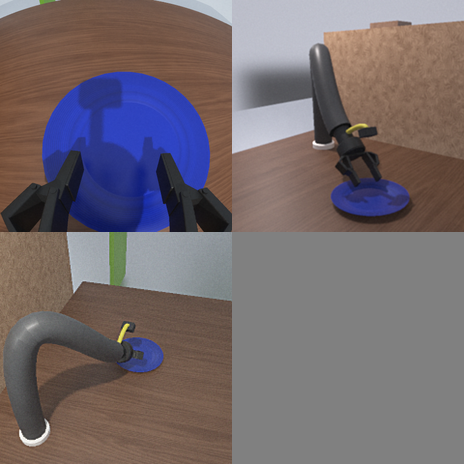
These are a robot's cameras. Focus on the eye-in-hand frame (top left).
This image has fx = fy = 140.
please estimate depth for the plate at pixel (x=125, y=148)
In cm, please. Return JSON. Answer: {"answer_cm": 15.3}
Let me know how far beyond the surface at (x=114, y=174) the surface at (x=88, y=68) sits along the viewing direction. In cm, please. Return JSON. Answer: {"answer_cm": 6.6}
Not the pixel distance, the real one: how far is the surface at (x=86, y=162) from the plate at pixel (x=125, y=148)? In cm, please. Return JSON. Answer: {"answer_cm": 4.7}
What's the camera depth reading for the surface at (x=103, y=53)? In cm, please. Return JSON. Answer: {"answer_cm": 22.4}
